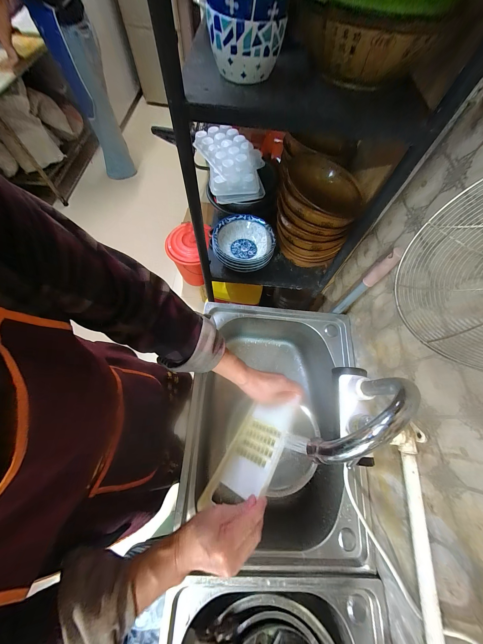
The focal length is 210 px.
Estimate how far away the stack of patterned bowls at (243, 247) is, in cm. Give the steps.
Opposite edges: (211, 242), (275, 242)
Actual size ≈ 19.5 cm
Size in pixels = 275 − 211 = 64 px
Distance from the camera = focal length × actual size ÷ size in pixels = 210 × 19.5 ÷ 64 = 64.0 cm
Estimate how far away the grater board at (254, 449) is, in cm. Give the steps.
Opposite edges: (259, 403), (199, 511)
Actual size ≈ 23.9 cm
Size in pixels = √((259 − 199)² + (511 − 403)²) = 124 px
Distance from the camera = focal length × actual size ÷ size in pixels = 210 × 23.9 ÷ 124 = 40.5 cm
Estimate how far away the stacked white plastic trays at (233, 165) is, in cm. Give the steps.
Opposite edges: (225, 125), (225, 204)
Actual size ≈ 22.9 cm
Size in pixels = 204 − 125 = 79 px
Distance from the camera = focal length × actual size ÷ size in pixels = 210 × 22.9 ÷ 79 = 60.9 cm
